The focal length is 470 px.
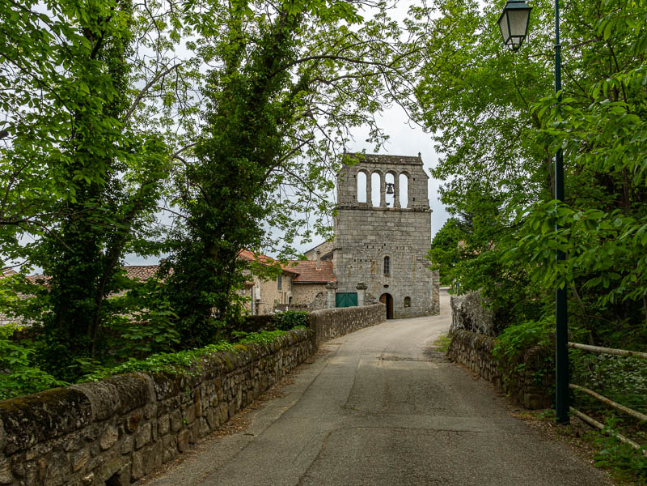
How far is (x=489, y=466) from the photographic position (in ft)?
15.4

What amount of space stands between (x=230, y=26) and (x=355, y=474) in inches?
390

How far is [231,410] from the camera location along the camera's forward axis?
22.7 ft

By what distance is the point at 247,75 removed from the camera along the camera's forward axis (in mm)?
10916

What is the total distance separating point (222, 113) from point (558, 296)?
8.86 metres

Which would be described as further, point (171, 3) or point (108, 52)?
point (108, 52)

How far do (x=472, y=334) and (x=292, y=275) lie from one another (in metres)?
25.6

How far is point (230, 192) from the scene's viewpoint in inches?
416

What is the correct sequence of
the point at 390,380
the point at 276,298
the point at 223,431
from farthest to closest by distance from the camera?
the point at 276,298 > the point at 390,380 > the point at 223,431

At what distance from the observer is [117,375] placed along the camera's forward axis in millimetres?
4678

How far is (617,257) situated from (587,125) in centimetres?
142

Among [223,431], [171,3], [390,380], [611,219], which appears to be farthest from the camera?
[390,380]

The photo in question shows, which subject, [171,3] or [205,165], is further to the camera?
[205,165]

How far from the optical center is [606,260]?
4.19 meters

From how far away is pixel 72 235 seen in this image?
10.3m

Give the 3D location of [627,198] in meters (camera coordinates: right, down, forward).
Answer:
(4.82, -0.71, 7.48)

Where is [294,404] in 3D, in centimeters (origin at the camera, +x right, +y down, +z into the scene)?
(-48, 268, 787)

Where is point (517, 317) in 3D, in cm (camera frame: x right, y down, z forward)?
(415, 160, 1013)

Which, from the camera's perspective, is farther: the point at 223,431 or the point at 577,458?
the point at 223,431

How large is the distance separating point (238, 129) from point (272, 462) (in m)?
7.60

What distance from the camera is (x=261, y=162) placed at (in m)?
11.3

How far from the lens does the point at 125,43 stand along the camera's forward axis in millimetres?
11408

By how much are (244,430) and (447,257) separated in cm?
615
